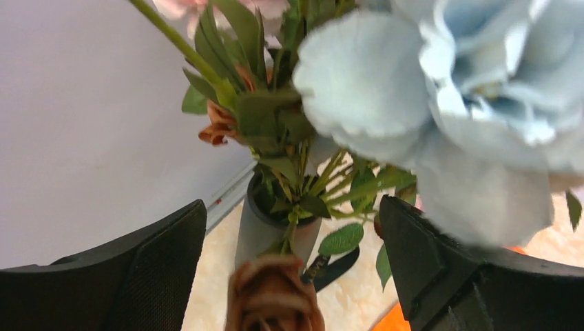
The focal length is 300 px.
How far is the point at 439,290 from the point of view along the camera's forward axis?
0.09 m

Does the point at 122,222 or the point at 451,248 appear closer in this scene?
the point at 451,248

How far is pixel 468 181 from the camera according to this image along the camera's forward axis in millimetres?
72

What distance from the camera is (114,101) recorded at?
9.72 inches

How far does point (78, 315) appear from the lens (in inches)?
2.37

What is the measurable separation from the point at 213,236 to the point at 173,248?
0.36 m

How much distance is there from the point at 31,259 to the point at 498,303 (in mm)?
371

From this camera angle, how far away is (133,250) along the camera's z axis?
0.271 ft

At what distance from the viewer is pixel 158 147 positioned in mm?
331

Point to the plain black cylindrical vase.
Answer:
(257, 235)

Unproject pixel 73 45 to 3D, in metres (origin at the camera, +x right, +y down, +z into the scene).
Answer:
(-0.147, -0.079, 0.194)

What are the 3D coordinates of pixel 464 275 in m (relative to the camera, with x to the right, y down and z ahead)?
(0.044, 0.029, 0.077)

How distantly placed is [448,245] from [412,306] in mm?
37

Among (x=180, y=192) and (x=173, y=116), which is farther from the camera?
(x=180, y=192)

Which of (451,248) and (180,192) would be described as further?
(180,192)

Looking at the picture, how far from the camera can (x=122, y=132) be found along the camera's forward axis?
0.28 m

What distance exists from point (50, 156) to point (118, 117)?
0.193 feet

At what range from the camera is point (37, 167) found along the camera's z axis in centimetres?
22.7
